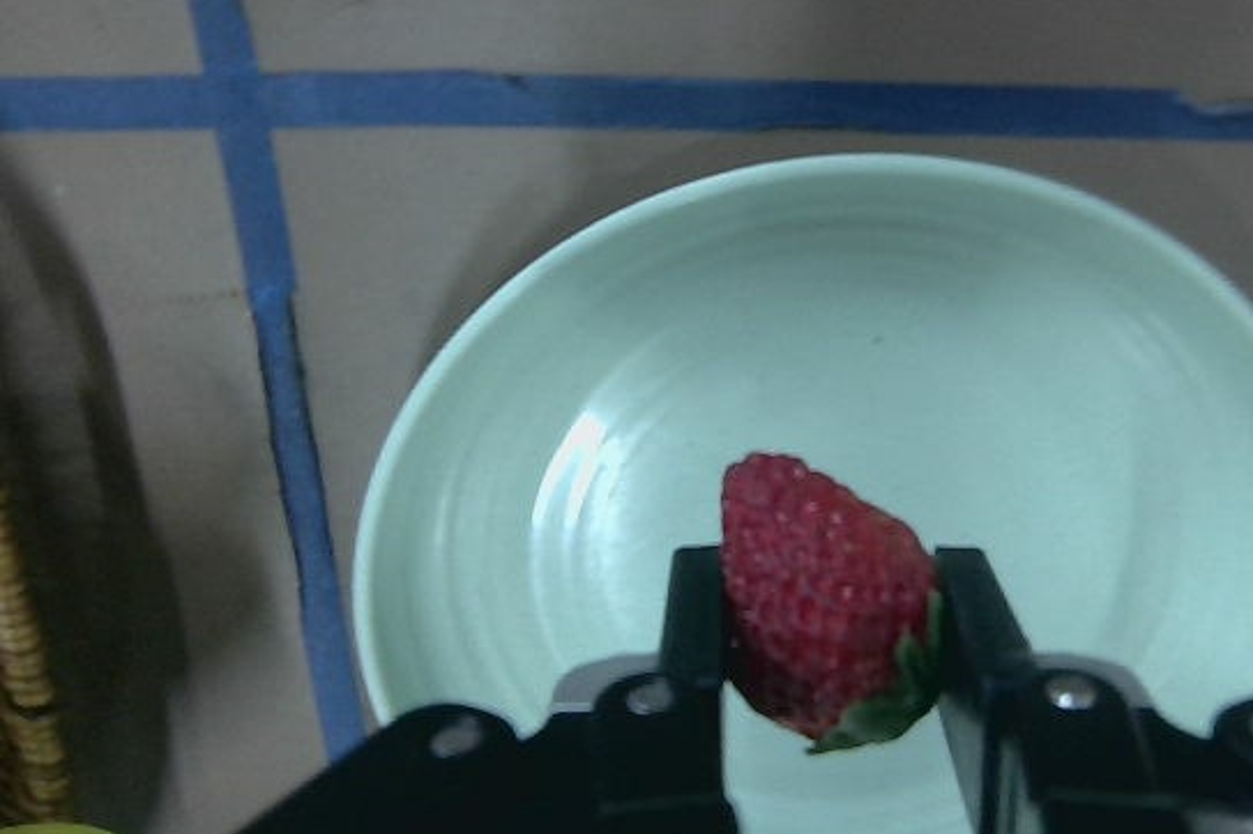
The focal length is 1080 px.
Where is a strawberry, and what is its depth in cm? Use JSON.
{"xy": [825, 577], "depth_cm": 13.4}
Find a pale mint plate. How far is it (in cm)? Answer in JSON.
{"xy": [970, 339], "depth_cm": 21.1}
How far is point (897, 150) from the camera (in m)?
0.202
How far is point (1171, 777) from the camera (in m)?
0.103
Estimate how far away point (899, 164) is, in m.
0.178
